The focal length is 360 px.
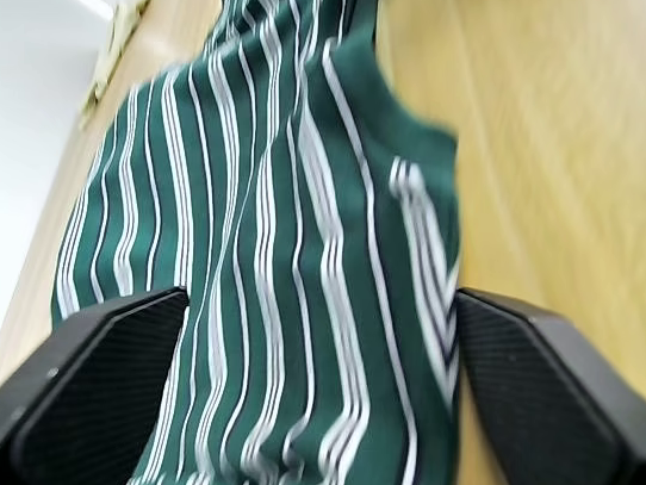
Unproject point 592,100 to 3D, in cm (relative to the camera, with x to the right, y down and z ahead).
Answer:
(6.7, -3.5, 9.3)

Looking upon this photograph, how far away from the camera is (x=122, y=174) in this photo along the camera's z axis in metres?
0.25

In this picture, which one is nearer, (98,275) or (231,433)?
(231,433)

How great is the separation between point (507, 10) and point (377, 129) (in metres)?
0.05

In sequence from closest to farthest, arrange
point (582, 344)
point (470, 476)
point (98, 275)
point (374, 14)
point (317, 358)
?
point (582, 344)
point (470, 476)
point (317, 358)
point (374, 14)
point (98, 275)

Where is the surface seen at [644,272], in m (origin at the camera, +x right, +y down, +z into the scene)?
(0.067, 0.006, 0.076)

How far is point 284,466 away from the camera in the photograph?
110 mm

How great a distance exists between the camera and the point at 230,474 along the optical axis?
123 millimetres

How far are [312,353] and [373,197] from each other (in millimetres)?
56

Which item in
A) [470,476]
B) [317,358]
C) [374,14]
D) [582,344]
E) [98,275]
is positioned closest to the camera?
[582,344]

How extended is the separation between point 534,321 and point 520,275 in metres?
0.03

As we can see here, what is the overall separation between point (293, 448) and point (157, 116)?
0.23 metres

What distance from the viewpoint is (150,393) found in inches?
3.04

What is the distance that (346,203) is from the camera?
0.12m

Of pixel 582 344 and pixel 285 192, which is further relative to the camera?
pixel 285 192

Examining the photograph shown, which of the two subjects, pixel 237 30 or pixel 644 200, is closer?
pixel 644 200

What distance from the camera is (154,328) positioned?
80 mm

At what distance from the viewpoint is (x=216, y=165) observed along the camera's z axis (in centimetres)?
20.6

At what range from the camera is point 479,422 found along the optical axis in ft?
0.29

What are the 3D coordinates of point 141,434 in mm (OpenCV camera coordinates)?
(-38, 40, 73)

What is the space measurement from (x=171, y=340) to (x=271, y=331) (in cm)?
5.0

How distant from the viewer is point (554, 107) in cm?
9.9

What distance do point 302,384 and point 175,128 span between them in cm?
18.7
